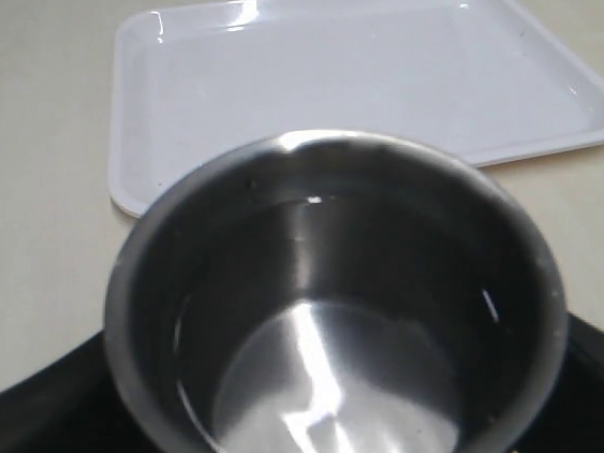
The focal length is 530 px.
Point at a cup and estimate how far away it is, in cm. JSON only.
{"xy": [185, 244], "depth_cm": 10.1}
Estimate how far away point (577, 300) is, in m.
0.210
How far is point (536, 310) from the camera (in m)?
0.084
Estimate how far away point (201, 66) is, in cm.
32.7
